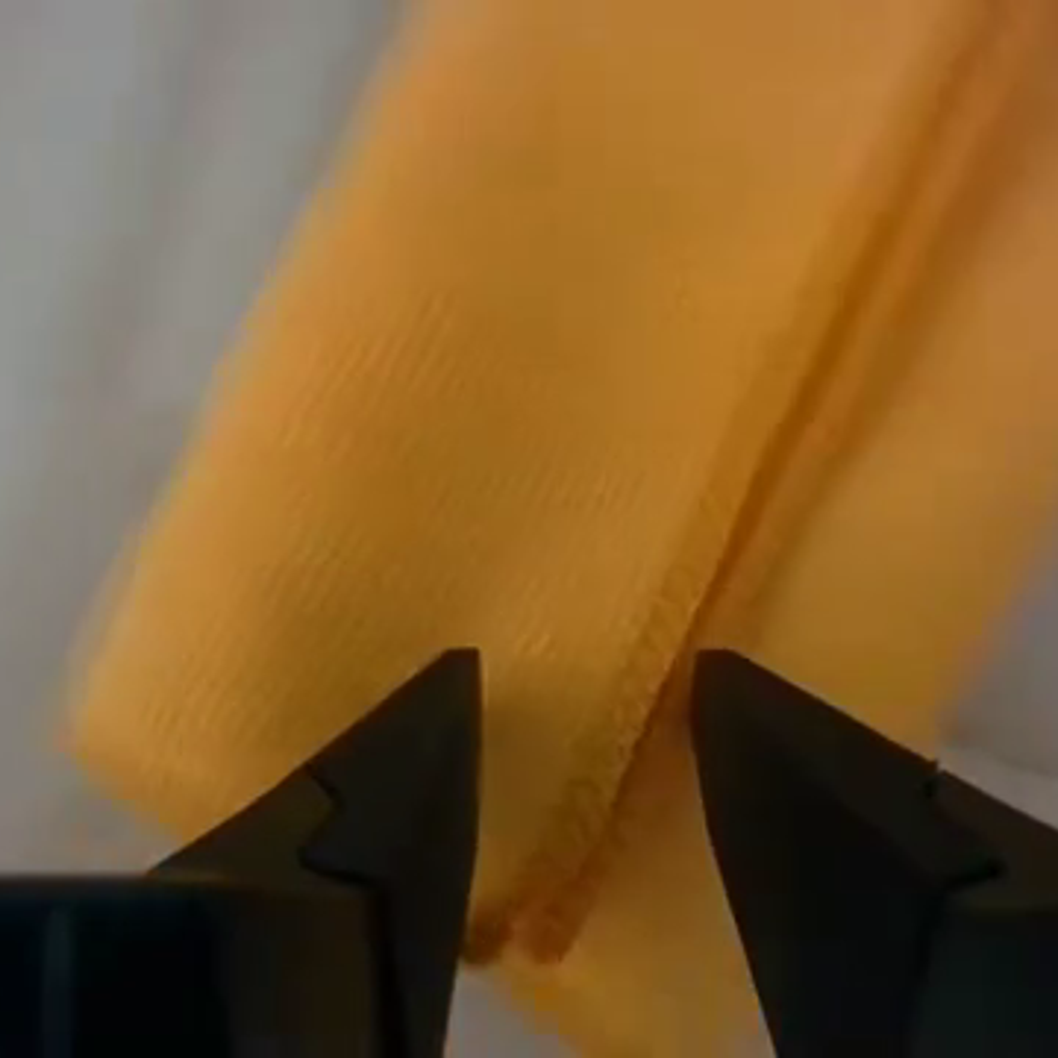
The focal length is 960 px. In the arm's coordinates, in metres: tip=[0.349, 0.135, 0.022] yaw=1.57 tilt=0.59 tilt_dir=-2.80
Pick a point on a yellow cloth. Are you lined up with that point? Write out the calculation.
Yellow cloth: pixel (677, 380)
Where the gripper would land: (622, 706)
Gap right in the picture ~ 0.009 m
Gap up in the picture ~ 0.043 m
Picture right, in the arm's axes = (cos(yaw), sin(yaw)) = (cos(1.57), sin(1.57)) = (0.001, 1.000)
Picture up, in the arm's axes = (-sin(yaw), cos(yaw)) = (-1.000, 0.001)
Move = gap right * picture right + gap up * picture up = 0.009 * (0.001, 1.000) + 0.043 * (-1.000, 0.001) = (-0.043, 0.009) m
Target = tip + move = (0.349, 0.135) + (-0.043, 0.009) = (0.306, 0.144) m
Distance to move = sqrt((-0.043)**2 + 0.009**2) = 0.044 m
Lined up (within 0.02 m)? 0.044 >= 0.02, so no
